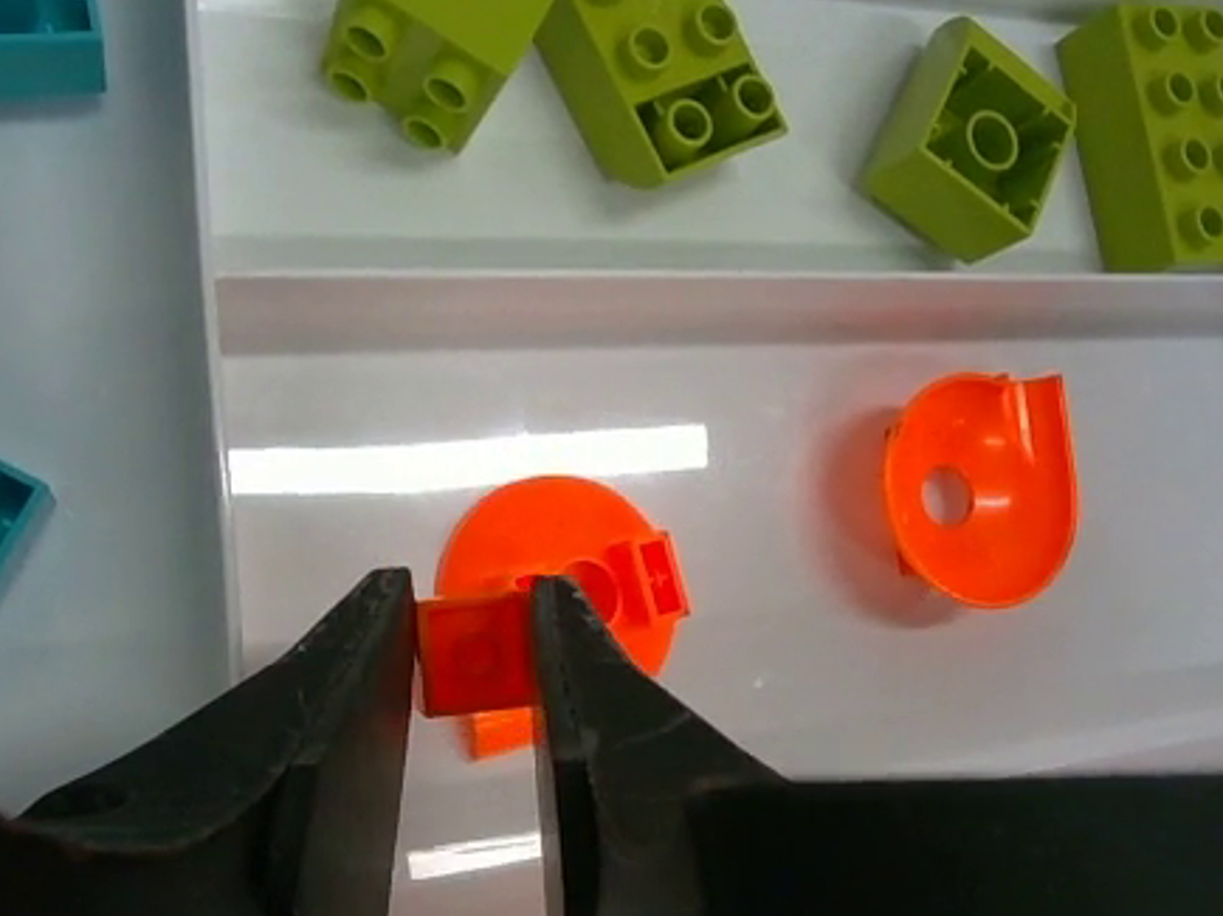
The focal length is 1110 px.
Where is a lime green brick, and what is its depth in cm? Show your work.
Location: (666, 94)
Edges: (565, 98), (732, 15)
Size in pixels = sqrt((732 - 565)**2 + (98 - 15)**2) = 186 px
True size ~ 3.6 cm
Distance = focal length * true size / size in pixels = 1110 * 3.6 / 186 = 21.5 cm
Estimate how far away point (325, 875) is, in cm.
8.6
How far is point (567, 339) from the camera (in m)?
0.21
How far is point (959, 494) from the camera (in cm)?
23.1
